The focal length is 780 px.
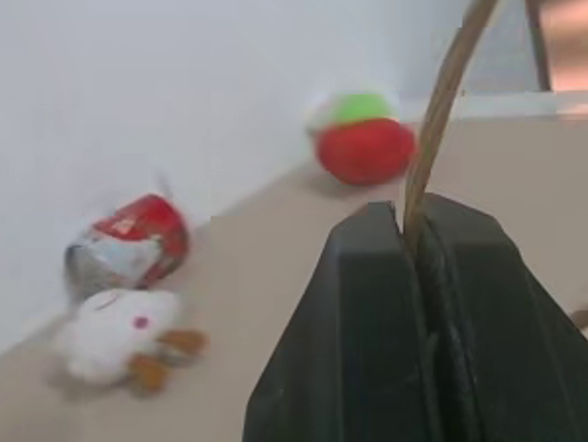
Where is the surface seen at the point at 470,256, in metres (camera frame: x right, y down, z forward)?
(0.017, 0.003, 0.074)

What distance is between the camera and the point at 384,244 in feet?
0.260

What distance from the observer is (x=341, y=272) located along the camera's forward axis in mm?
75

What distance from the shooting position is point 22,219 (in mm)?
634

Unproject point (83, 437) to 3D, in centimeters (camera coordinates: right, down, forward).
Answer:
(-12.5, 12.9, 47.8)

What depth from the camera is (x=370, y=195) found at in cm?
72.8

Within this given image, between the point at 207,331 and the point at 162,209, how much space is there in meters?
0.146

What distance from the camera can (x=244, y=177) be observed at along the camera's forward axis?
0.803 metres

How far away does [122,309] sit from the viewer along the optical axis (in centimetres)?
52.8

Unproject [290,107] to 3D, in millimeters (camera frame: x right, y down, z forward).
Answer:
(-3, -125, 850)

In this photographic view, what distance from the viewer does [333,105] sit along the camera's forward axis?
0.874 meters

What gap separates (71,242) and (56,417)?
18.7 cm

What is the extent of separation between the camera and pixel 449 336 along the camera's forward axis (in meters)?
0.067

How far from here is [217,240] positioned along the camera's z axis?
72.0cm
